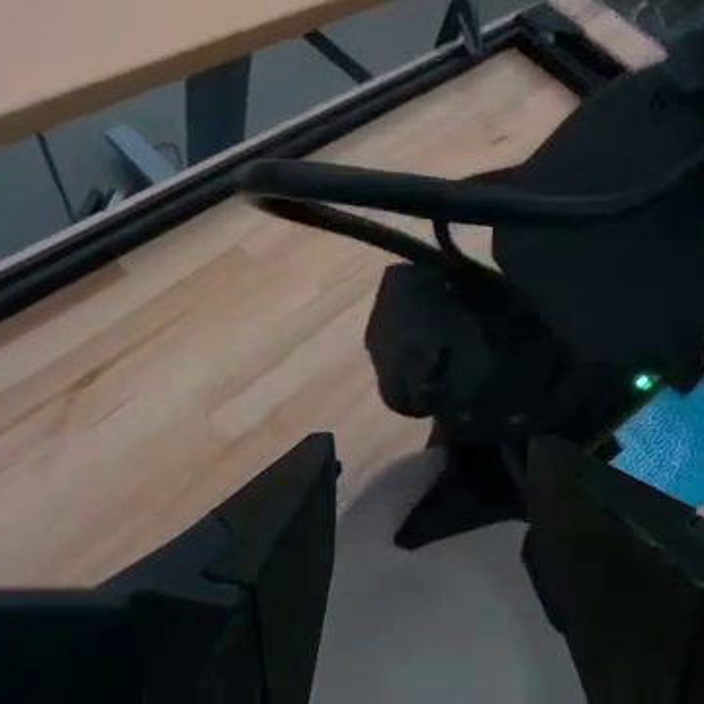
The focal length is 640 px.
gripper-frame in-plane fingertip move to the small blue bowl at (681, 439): Right 19.6 centimetres, down 15.0 centimetres.
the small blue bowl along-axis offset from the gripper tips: 30.3 centimetres.
